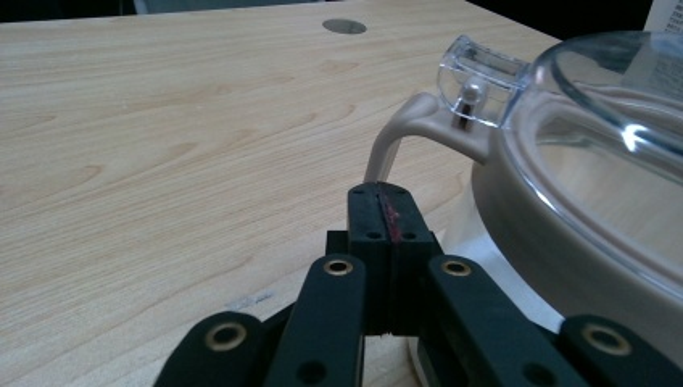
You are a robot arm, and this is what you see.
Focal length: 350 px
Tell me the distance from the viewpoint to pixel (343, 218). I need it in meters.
Pixel (343, 218) is at a depth of 0.180 m.

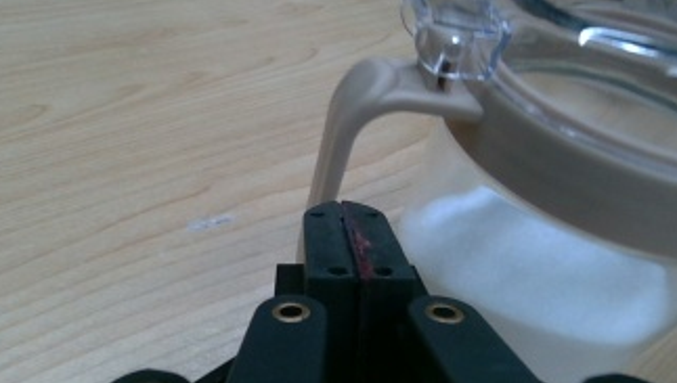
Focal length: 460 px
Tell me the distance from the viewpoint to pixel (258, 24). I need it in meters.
Pixel (258, 24) is at a depth of 0.324 m.

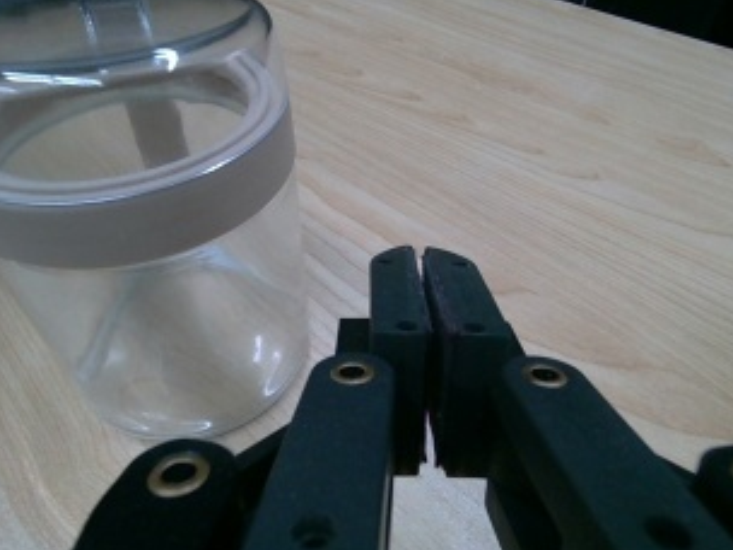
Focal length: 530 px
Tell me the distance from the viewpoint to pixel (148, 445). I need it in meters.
Pixel (148, 445) is at a depth of 0.160 m.

